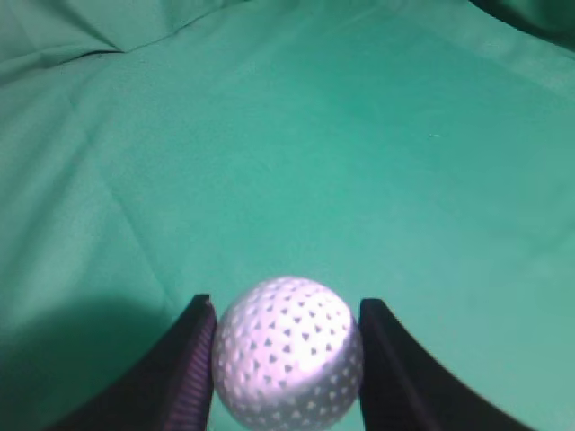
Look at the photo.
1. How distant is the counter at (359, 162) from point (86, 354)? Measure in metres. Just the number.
0.219
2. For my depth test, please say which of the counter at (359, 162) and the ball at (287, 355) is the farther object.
counter
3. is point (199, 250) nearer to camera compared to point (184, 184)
Yes.
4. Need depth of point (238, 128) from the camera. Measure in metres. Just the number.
0.381
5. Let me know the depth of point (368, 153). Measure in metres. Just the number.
0.339
